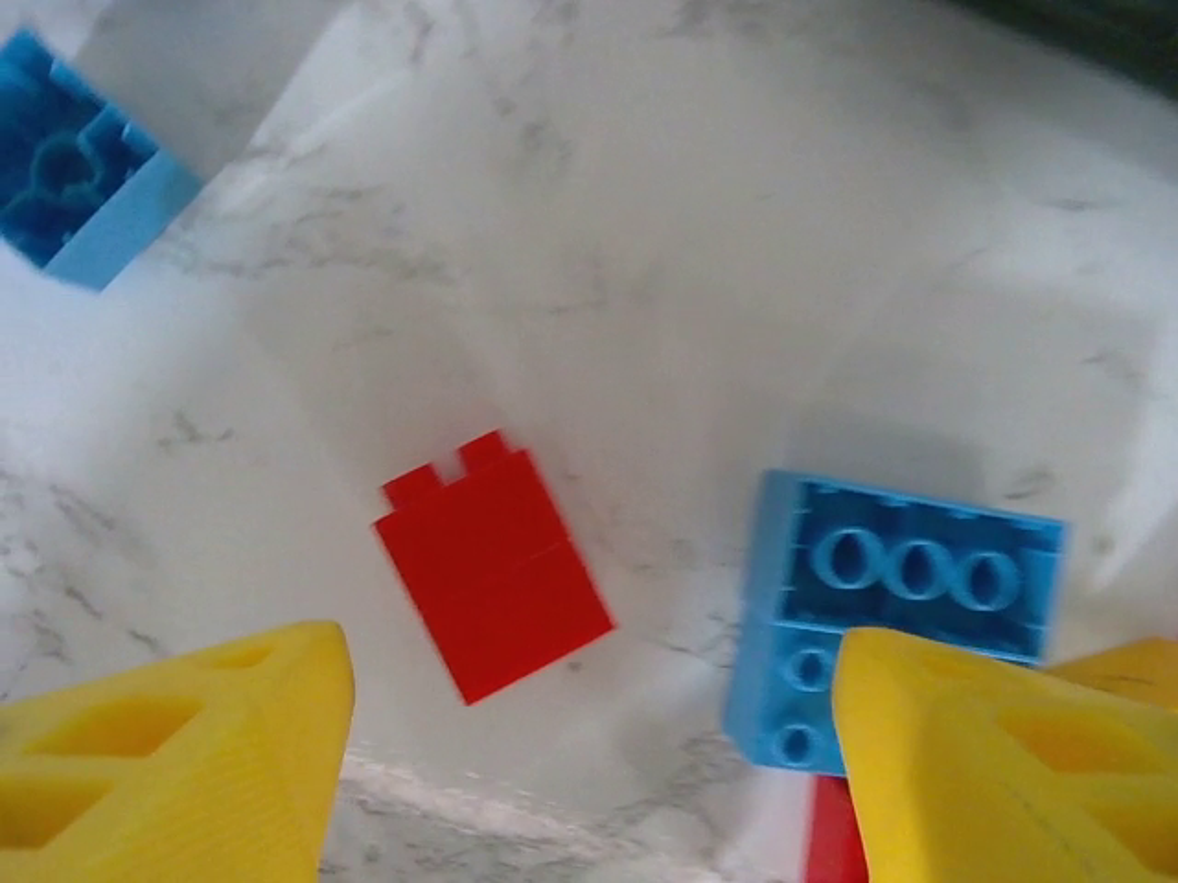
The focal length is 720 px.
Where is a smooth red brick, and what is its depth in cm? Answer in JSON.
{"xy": [494, 569], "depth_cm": 13.2}
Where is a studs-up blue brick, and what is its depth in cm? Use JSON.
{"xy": [902, 609], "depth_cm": 15.5}
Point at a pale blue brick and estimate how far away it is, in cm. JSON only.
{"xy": [74, 175], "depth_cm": 13.7}
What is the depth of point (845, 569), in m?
0.153
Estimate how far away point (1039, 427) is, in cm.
18.0
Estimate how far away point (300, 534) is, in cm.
15.8
